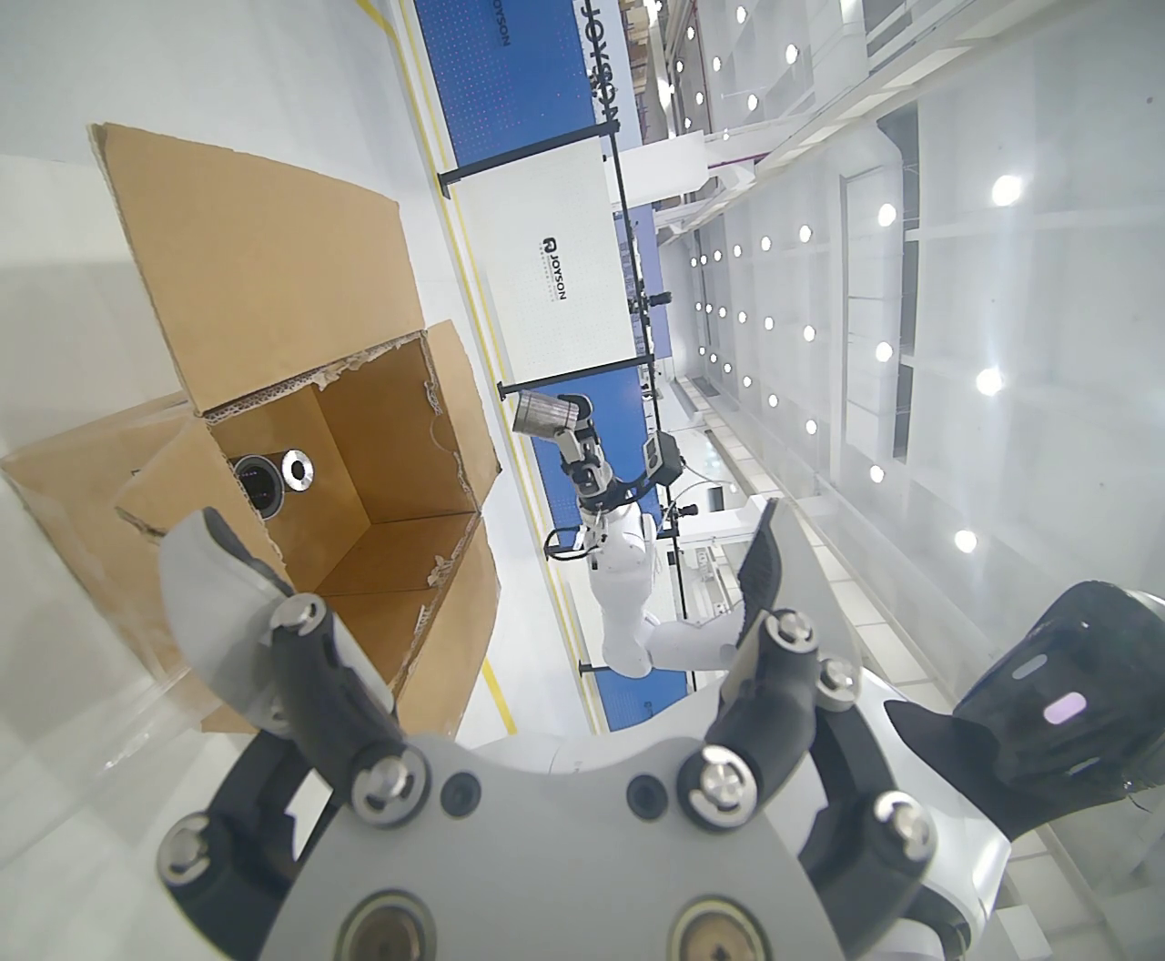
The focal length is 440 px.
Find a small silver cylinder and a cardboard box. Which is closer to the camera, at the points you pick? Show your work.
Small silver cylinder: pixel (540, 415), depth ≈ 51.4 cm
Cardboard box: pixel (277, 275), depth ≈ 23.7 cm
Comparison: 23.7 < 51.4
Answer: cardboard box
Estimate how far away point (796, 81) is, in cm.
496.7
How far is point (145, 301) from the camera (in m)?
0.320
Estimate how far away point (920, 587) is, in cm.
518.4
